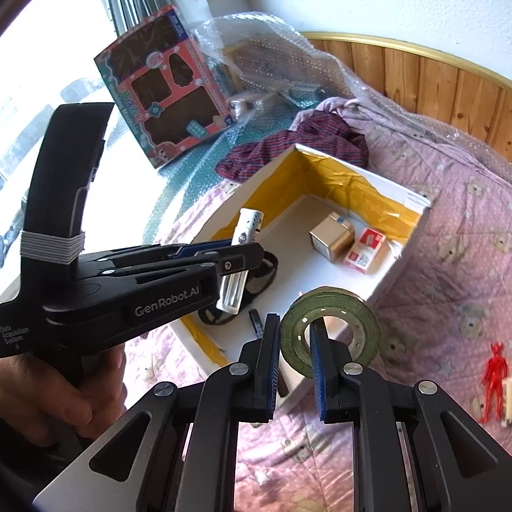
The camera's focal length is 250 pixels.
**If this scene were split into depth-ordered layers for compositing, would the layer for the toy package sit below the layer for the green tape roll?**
yes

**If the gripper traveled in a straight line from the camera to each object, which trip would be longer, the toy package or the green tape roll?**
the toy package

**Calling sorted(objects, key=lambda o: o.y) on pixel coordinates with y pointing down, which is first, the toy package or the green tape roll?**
the toy package

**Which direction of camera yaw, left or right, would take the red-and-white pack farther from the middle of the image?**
left

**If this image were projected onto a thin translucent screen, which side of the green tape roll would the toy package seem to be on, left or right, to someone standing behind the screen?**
right

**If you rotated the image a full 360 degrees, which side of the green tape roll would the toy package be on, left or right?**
left

